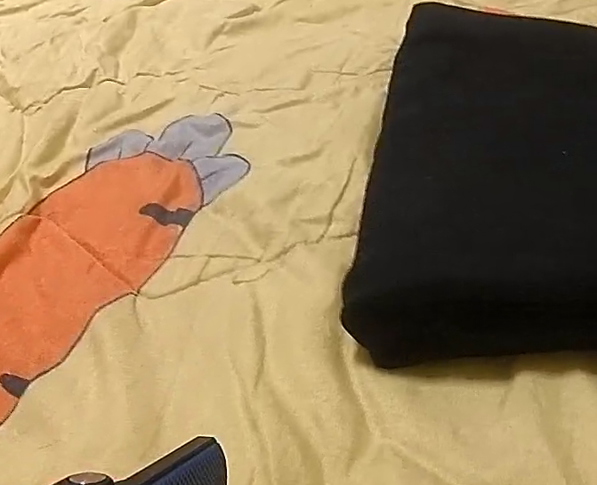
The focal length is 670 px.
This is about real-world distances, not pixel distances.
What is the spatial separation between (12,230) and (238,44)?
0.197 metres

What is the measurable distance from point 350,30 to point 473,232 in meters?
0.250

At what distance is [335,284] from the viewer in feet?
0.733

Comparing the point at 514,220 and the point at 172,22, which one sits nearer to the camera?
the point at 514,220

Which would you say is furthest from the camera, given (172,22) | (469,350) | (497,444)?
(172,22)

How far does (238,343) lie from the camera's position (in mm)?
210

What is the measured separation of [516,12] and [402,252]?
0.288 meters

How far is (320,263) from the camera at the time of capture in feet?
0.764

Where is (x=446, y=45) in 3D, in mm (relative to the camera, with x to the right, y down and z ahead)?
(69, -97, 309)

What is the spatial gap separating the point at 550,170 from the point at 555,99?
2.23 inches

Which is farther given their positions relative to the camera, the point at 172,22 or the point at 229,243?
the point at 172,22

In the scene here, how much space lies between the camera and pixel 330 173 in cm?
27.5

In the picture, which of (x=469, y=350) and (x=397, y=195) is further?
(x=397, y=195)

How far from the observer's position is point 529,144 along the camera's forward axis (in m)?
0.233

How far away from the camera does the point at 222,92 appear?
35.8 cm

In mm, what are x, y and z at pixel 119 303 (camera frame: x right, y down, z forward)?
(-66, 21, 236)

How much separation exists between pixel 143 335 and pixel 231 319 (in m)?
0.031

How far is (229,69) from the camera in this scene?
38.2 centimetres

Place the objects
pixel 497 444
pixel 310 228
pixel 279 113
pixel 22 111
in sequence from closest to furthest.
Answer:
pixel 497 444, pixel 310 228, pixel 279 113, pixel 22 111

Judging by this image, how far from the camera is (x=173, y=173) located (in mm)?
297

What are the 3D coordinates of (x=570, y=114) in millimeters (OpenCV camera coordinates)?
(107, -53, 247)

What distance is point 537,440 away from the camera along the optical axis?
0.523 ft

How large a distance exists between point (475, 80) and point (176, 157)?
5.55 inches
